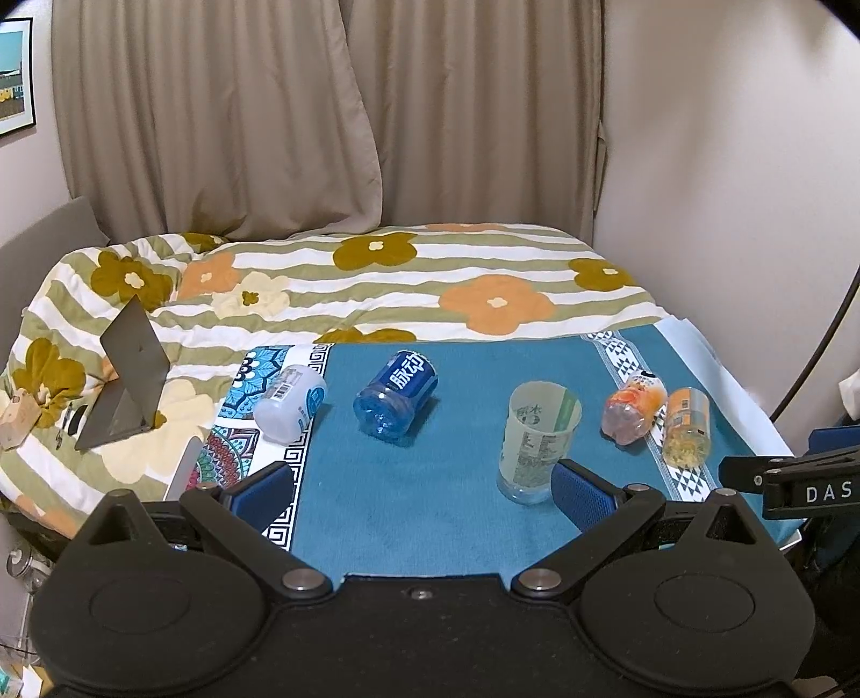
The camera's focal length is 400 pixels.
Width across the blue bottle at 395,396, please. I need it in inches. It's about 2.3 inches across.
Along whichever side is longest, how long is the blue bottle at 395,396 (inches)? Looks like 4.1 inches.
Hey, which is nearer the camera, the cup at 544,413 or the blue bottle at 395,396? The cup, by the look of it.
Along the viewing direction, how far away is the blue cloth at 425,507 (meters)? Approximately 0.371 meters.
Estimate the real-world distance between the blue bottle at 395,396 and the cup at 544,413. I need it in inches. Around 5.9 inches.
